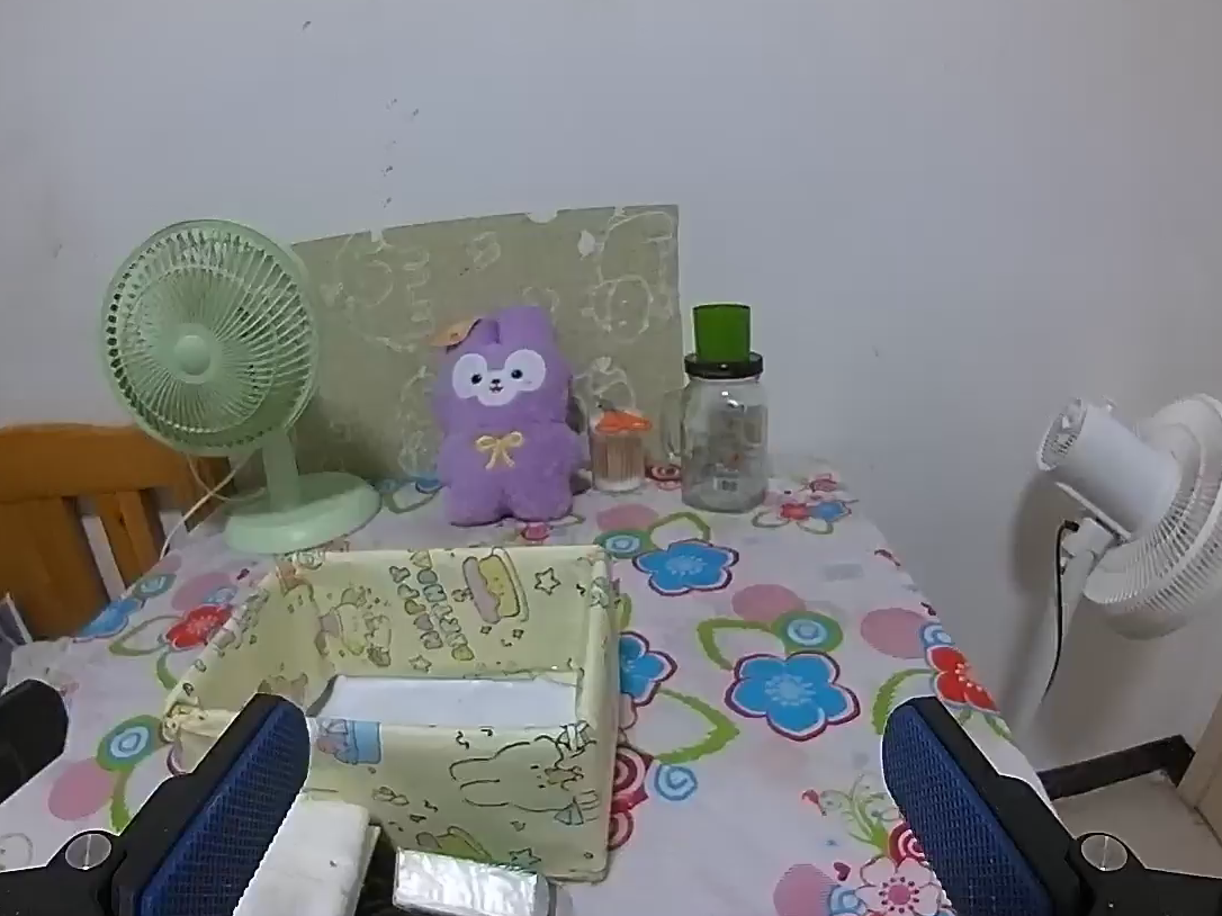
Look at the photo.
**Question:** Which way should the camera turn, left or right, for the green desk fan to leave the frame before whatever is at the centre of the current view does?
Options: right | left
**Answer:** right

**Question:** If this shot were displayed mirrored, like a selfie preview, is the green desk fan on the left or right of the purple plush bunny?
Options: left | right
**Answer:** right

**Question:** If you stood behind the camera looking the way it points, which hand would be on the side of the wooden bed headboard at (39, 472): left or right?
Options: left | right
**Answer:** left

